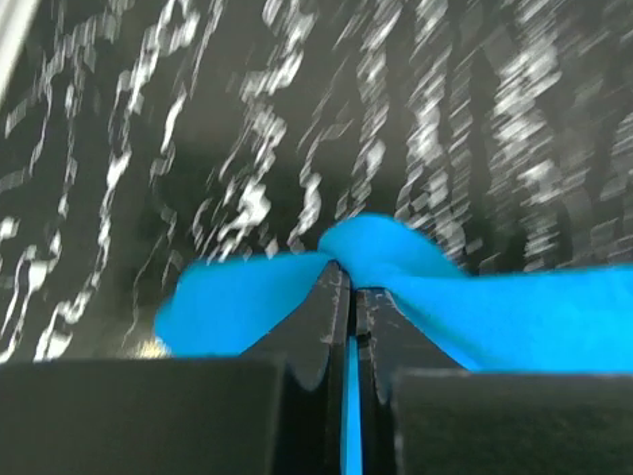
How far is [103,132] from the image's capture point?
491 millimetres

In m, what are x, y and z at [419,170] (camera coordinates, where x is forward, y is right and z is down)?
(0.523, 0.104, -0.068)

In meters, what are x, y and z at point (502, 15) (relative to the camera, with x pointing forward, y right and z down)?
(0.579, 0.215, -0.257)

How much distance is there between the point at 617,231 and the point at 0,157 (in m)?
0.603

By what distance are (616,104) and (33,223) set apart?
0.614m

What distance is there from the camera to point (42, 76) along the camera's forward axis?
0.495 meters

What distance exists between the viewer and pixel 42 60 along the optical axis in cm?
49.8

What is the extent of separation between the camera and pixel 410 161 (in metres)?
0.524

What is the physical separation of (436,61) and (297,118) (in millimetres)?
169

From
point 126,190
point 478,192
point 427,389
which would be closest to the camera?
point 427,389

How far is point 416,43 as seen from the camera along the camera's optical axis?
1.822ft

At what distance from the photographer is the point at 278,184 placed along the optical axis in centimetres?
50.2

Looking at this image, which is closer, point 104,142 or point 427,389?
point 427,389

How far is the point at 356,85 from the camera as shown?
1.755ft

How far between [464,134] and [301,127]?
172mm

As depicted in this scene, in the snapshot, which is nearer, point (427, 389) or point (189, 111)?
point (427, 389)

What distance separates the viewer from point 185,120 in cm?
50.3

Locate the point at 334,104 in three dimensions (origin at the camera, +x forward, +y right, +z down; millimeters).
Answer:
(527, 18, -135)

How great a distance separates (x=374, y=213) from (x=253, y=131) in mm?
141

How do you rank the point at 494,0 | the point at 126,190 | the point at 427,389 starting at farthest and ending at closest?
the point at 494,0 > the point at 126,190 > the point at 427,389

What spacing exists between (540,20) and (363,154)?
0.931 feet

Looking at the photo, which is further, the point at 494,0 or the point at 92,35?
the point at 494,0

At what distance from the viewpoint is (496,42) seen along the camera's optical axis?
1.868 ft
